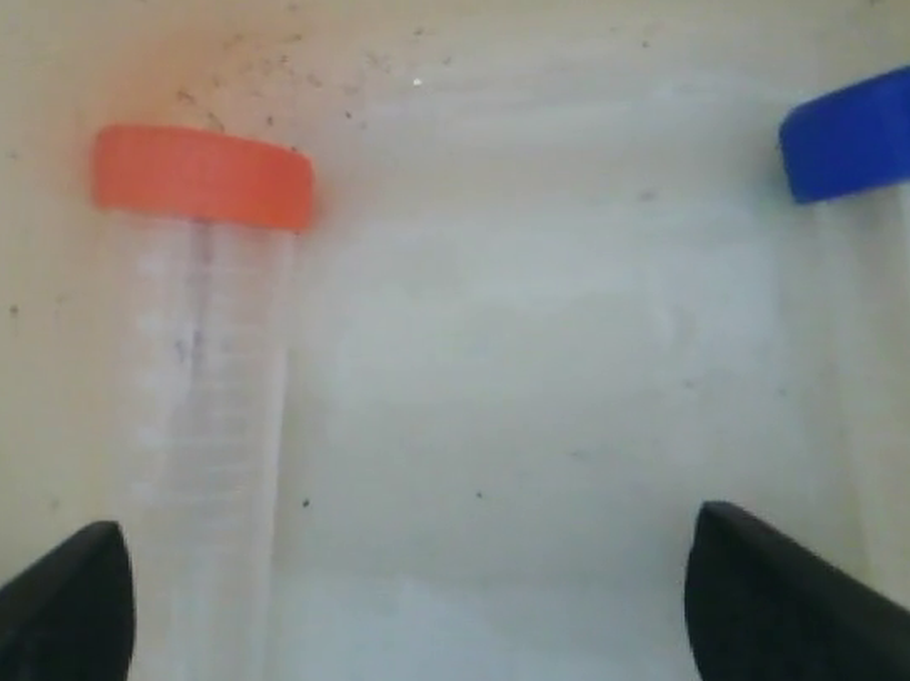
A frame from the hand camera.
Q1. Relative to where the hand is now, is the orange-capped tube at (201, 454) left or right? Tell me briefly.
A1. left

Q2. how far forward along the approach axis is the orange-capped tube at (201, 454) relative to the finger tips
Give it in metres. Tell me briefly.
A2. Something like 0.030 m.

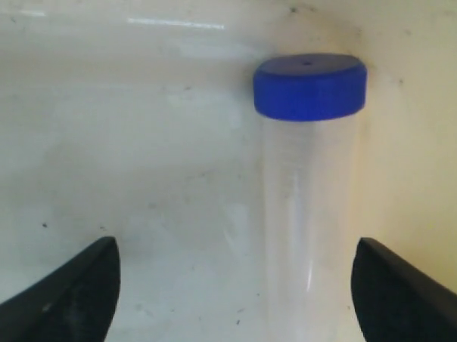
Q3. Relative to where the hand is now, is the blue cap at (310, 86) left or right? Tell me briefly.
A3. right

